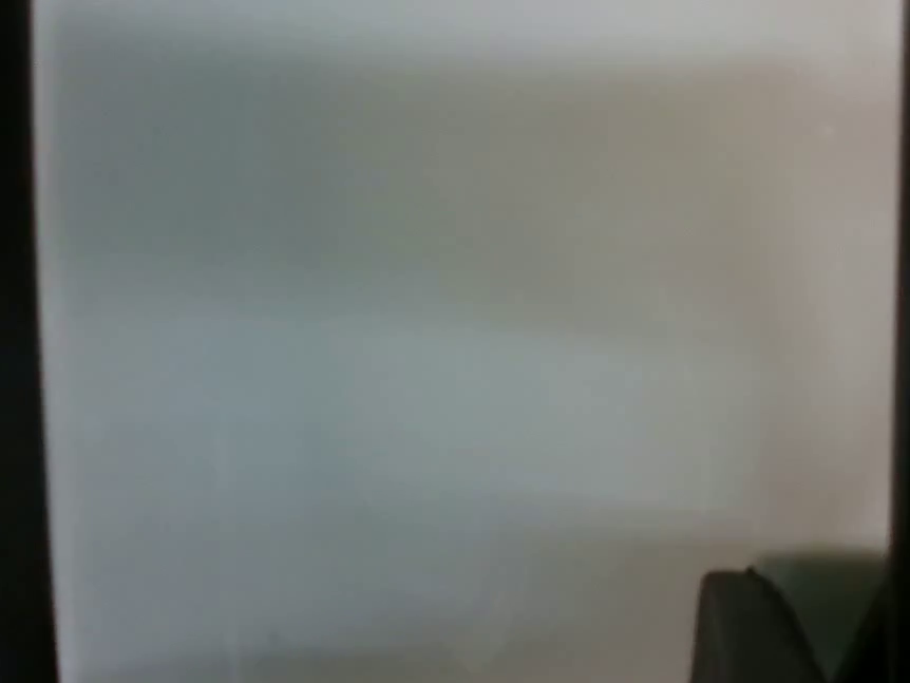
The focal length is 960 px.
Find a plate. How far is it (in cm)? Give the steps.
Location: (432, 370)
Edges: (44, 380), (890, 380)
Size in the image = 890 − 44 = 846 px
Real size ≈ 10.7 cm
Distance = focal length × real size / size in the image = 960 × 10.7 / 846 = 12.1 cm
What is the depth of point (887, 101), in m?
0.10
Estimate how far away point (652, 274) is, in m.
0.11
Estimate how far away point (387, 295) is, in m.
0.12
